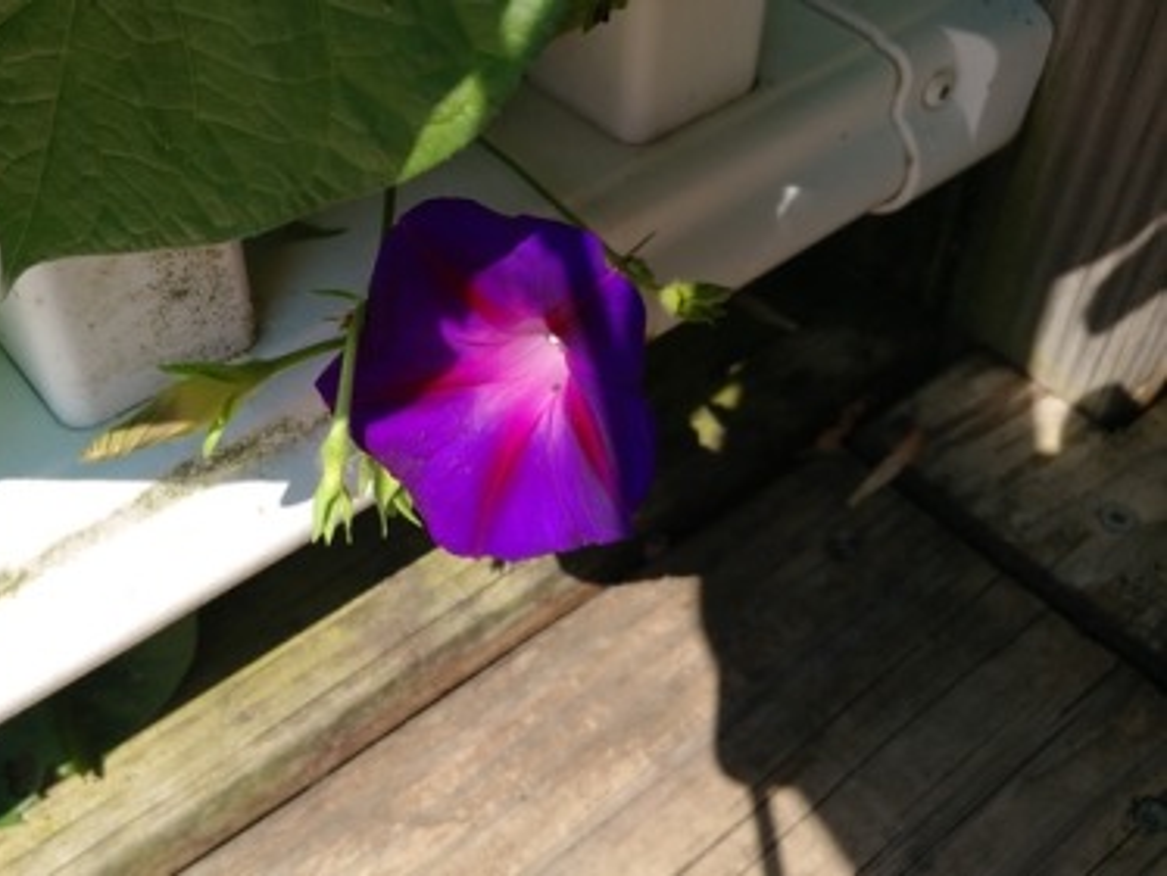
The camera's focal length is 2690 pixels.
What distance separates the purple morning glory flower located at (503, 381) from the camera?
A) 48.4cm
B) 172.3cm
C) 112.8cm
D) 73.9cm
A) 48.4cm

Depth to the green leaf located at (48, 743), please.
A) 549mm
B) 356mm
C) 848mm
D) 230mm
A) 549mm

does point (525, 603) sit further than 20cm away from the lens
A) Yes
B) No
A) Yes

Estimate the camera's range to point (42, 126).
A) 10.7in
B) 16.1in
B) 16.1in

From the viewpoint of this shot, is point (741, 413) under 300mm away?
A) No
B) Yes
A) No

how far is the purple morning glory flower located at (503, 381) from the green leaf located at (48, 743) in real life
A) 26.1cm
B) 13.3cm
B) 13.3cm

